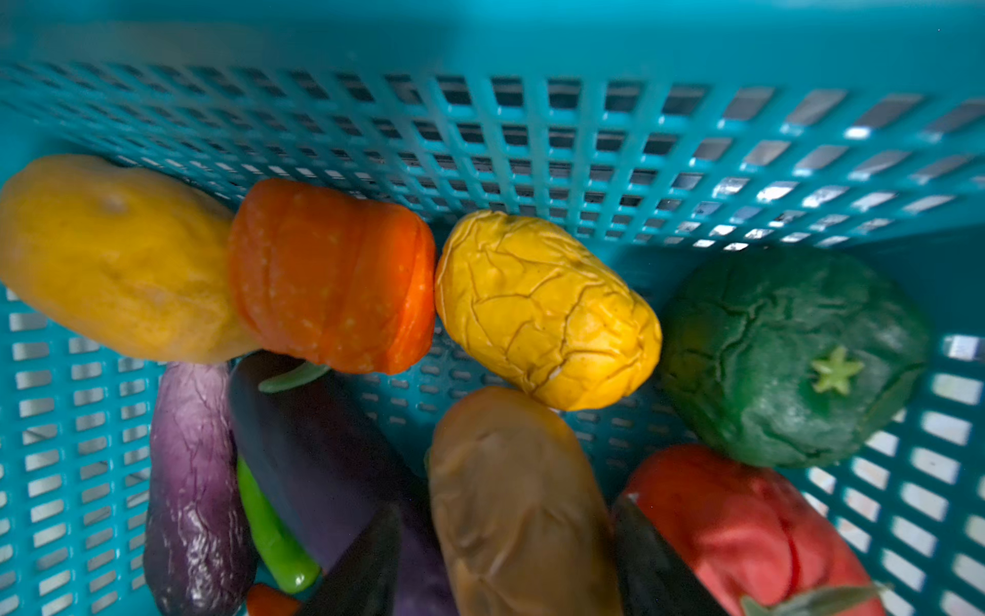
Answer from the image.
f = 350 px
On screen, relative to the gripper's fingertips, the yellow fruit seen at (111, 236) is higher.
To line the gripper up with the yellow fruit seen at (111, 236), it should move 12.3 cm left and 6.0 cm up.
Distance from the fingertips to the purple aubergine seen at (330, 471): 7.3 cm.
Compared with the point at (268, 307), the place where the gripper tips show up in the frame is lower.
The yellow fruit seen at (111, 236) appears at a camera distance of 11.1 cm.
